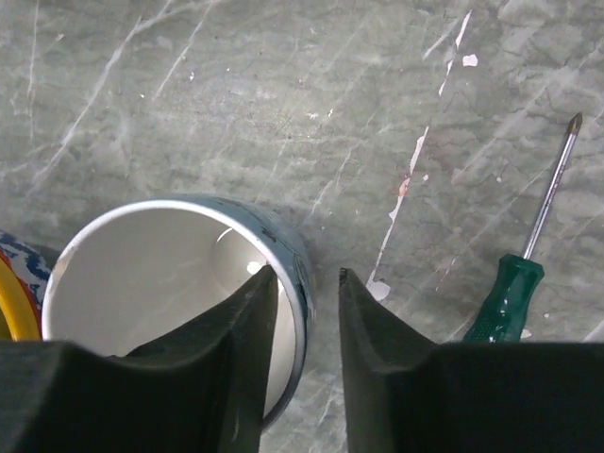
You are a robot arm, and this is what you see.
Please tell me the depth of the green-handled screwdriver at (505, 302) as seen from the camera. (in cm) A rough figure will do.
19
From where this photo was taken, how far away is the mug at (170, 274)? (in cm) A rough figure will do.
19
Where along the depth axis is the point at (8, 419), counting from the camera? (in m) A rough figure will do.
0.03
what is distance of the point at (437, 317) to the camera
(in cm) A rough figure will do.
21
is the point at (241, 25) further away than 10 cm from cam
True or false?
true
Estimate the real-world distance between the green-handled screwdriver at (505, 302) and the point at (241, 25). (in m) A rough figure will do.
0.19
